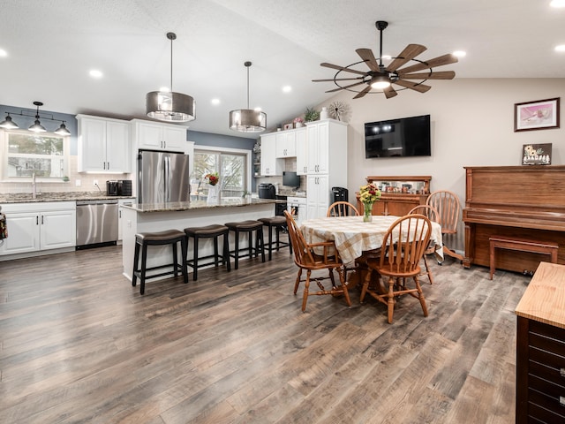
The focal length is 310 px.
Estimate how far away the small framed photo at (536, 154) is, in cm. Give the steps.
Edge pixels: (522, 154), (551, 154)
Physical size: about 39.1 cm
Size in the image = 551 - 522 = 29 px
Distance from the camera = focal length * physical size / size in the image = 310 * 39.1 / 29 = 418.0 cm
